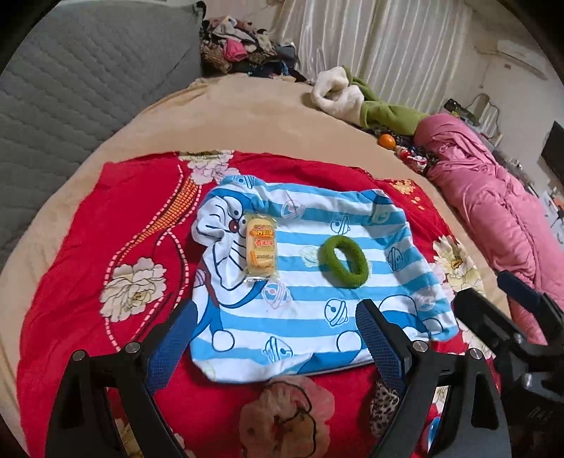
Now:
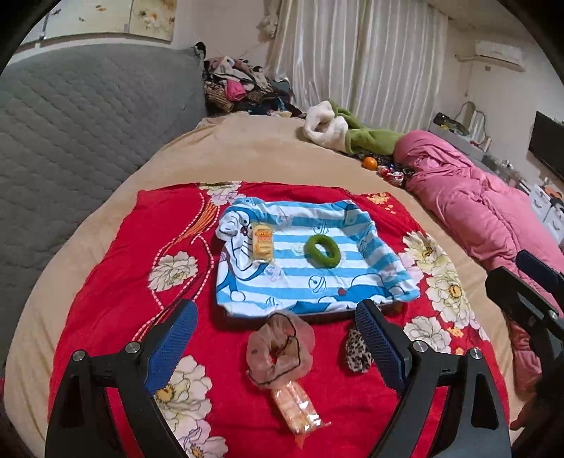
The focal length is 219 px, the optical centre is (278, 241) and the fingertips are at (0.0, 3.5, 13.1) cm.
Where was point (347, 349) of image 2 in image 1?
[372, 412]
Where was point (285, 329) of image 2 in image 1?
[294, 398]
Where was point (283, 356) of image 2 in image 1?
[291, 434]
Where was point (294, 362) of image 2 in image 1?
[308, 446]
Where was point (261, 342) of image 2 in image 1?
[259, 415]
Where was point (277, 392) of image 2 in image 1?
out of view
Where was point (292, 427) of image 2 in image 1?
out of view
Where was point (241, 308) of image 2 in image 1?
[228, 371]
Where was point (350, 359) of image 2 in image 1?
[375, 425]
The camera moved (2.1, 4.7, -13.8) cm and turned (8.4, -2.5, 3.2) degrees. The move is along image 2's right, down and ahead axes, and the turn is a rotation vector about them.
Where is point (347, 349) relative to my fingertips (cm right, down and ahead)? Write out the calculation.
In image 1: (372, 412)
Lens distortion: too large to triangulate
Depth ~ 27.0 cm
Right of the camera ~ 9.6 cm
Down from the camera ~ 15.2 cm
From the fingertips = (right, down, depth) - fingertips = (9.6, 15.2, 27.0) - (0.0, 3.5, 13.1) = (9.6, 11.7, 13.9) cm
Between the fingers? no
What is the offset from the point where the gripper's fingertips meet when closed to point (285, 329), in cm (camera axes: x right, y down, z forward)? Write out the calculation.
In image 1: (294, 398)
Lens distortion: too large to triangulate
Depth ~ 26.9 cm
Right of the camera ~ 0.9 cm
Down from the camera ~ 11.5 cm
From the fingertips = (right, down, depth) - fingertips = (0.9, 11.5, 26.9) - (0.0, 3.5, 13.1) = (0.9, 8.0, 13.8) cm
Between the fingers? no
